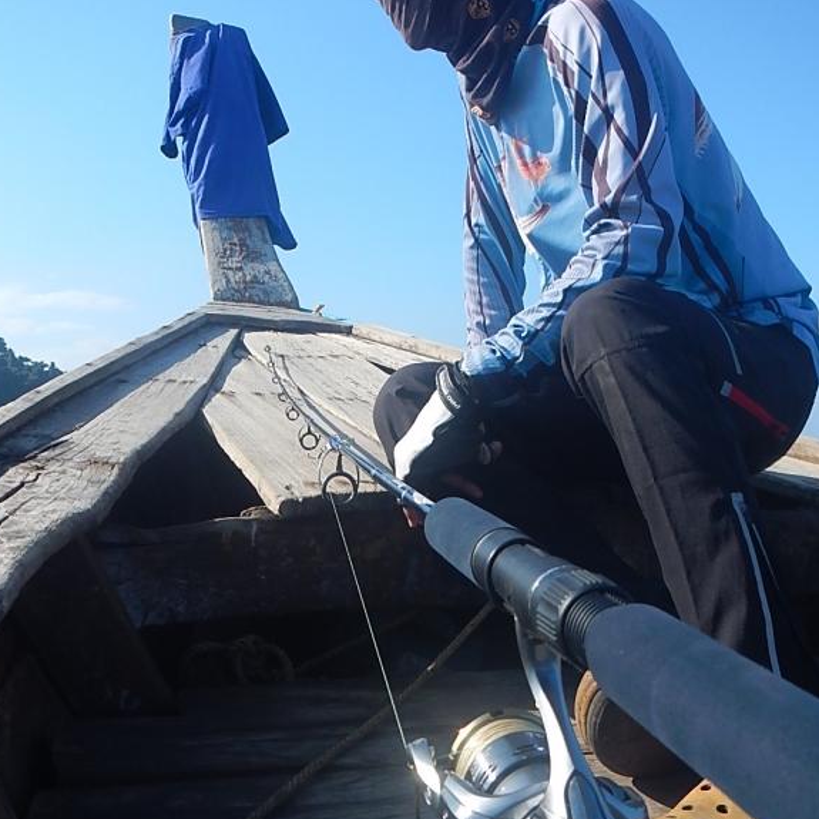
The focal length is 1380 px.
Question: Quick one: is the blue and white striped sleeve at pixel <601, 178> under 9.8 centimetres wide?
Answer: nope

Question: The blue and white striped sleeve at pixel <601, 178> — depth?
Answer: ~159.7 centimetres

